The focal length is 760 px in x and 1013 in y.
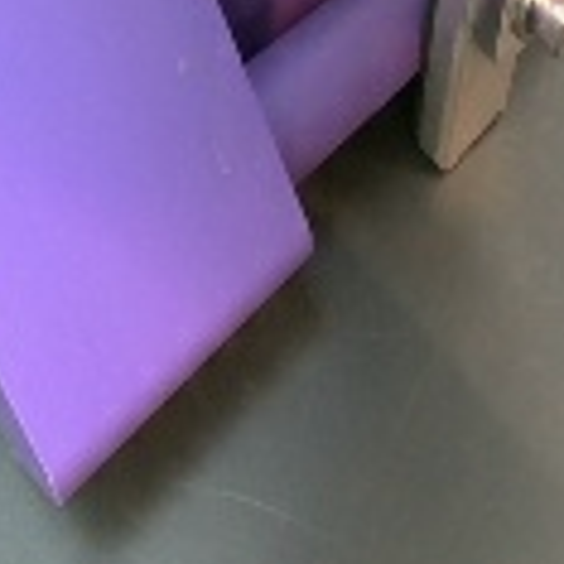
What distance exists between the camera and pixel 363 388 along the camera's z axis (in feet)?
0.387

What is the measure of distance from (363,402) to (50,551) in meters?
0.047

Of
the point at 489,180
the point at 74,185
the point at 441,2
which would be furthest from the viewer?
the point at 489,180

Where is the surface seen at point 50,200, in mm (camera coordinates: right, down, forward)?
(-25, -7, 84)

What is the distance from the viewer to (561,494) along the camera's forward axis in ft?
0.365

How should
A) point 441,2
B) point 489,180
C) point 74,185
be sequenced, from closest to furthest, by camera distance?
point 74,185 → point 441,2 → point 489,180

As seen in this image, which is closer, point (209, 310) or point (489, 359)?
point (209, 310)

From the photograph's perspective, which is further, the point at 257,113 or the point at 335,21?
the point at 335,21

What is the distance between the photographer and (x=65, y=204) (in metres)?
0.084

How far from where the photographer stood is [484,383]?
11.9 centimetres

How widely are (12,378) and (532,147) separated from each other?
0.098 metres

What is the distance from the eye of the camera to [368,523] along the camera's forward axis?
0.358 feet

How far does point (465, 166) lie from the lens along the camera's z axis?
0.136m

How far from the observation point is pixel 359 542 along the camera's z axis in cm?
10.8

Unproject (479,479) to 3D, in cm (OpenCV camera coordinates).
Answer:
(2.9, 2.2, 11.2)

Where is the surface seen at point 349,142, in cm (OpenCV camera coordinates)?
(1.3, -1.9, 13.8)

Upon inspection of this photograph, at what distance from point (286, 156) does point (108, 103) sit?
3.5 cm

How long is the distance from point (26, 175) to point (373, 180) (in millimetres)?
69

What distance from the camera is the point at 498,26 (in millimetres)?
116

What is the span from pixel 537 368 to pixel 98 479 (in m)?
0.068

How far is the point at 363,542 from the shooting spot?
0.108 m

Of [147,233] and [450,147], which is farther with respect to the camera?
[450,147]
